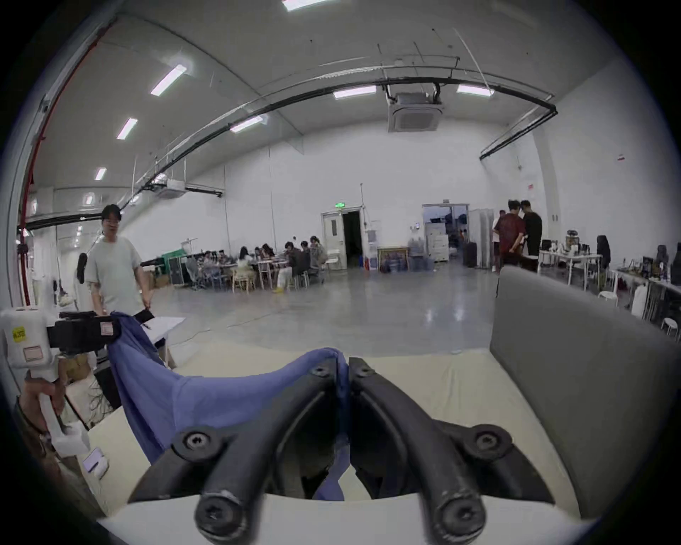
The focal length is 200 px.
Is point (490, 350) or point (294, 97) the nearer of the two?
point (490, 350)

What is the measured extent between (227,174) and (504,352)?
10.048 metres

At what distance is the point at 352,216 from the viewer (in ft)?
23.067

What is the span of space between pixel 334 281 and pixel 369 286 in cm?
117.6

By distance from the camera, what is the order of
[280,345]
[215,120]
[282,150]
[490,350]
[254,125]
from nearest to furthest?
[490,350] → [280,345] → [215,120] → [254,125] → [282,150]

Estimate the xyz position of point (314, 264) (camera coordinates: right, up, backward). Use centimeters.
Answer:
(-67.3, 21.7, -527.0)

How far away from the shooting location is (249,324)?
2960 mm

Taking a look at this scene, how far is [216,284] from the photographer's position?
605.2 centimetres

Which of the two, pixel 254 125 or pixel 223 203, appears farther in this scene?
pixel 223 203

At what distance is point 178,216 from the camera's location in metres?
8.447

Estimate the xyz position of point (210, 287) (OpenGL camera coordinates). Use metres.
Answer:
(-4.511, -0.513, -6.054)

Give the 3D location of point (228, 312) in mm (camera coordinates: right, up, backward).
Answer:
(-2237, -786, -3599)

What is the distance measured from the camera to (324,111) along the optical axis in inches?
200.23

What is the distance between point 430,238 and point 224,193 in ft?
28.503

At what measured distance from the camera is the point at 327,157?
254.33 inches

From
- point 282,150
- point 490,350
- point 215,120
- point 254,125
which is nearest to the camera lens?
point 490,350

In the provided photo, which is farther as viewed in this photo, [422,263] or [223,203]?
[223,203]

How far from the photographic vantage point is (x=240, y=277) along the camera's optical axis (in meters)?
5.024

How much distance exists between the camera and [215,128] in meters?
4.438

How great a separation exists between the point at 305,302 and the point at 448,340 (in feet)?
9.029

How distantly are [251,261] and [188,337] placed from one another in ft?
10.158

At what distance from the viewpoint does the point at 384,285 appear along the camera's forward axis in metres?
4.734

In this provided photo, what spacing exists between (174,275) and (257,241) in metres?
3.853
